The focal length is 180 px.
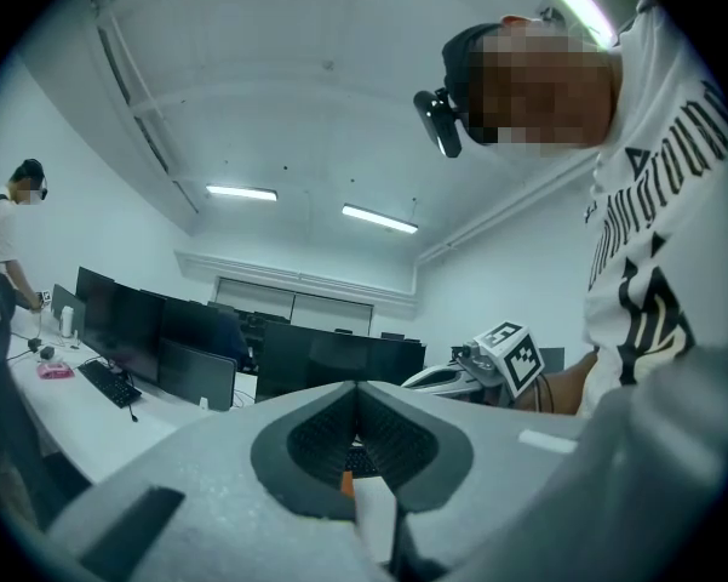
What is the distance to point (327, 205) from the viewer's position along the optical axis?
125.00 inches

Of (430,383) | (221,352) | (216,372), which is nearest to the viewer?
(430,383)

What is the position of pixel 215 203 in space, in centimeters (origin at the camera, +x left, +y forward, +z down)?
(318.6, 304.8, -192.6)

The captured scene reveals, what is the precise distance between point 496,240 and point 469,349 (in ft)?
9.70

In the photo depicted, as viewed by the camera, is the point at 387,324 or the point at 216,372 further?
the point at 387,324

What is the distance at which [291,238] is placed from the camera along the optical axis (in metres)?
3.44

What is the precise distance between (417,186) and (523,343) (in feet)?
9.66

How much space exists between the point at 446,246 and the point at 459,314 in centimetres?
120.0

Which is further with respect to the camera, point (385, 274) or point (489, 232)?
point (385, 274)

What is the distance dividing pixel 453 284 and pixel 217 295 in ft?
15.63

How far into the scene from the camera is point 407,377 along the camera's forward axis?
2.207 feet

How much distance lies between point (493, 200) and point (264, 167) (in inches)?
144.46

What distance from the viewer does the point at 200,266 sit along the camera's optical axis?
2975 millimetres

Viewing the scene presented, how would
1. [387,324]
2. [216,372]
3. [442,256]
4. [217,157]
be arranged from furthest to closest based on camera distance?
[387,324] > [442,256] > [217,157] > [216,372]

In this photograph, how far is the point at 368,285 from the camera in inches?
139.22

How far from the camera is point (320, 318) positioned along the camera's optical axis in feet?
12.44

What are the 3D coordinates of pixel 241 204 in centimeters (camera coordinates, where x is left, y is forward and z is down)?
(253.5, 317.9, -183.4)

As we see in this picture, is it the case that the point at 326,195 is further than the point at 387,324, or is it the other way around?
the point at 387,324

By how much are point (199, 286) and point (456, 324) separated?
498.2 cm

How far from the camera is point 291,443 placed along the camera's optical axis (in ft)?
0.16

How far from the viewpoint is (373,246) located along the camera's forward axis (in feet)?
12.68

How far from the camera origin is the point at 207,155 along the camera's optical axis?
196.0cm

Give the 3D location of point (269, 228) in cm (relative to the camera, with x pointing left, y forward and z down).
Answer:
(190.4, 335.2, -127.9)
